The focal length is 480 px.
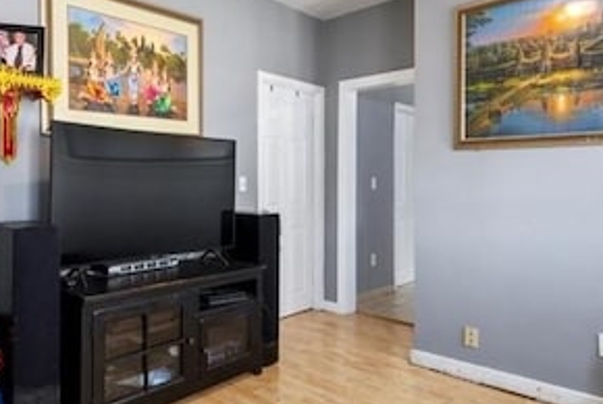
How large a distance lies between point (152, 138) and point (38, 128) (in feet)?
2.01

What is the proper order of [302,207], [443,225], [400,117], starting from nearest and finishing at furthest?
[443,225] → [302,207] → [400,117]

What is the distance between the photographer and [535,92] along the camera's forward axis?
112 inches

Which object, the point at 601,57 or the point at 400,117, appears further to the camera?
the point at 400,117

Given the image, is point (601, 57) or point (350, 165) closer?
point (601, 57)

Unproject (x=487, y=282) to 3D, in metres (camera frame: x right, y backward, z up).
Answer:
(1.07, -3.07, -0.47)

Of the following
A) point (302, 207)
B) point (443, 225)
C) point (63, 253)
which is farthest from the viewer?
point (302, 207)

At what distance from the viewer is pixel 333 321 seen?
13.9ft

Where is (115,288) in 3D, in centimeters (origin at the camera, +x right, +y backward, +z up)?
(-94, -226, -42)

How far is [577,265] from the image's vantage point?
110 inches

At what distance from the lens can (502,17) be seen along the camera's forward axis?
2.93 metres

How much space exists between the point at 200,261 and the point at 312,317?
1.65 metres

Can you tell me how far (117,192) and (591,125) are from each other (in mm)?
2517

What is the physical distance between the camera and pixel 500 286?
9.94ft

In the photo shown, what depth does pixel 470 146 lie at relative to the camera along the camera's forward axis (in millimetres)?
3073

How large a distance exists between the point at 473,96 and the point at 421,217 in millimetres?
828

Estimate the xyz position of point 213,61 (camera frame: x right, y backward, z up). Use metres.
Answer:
(-0.69, -3.40, 1.05)

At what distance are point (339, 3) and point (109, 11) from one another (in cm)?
209

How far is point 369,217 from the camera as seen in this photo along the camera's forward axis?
5.00 metres

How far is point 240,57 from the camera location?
363 cm

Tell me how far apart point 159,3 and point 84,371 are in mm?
2283

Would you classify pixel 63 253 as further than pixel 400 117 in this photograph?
No

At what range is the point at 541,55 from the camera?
282 cm
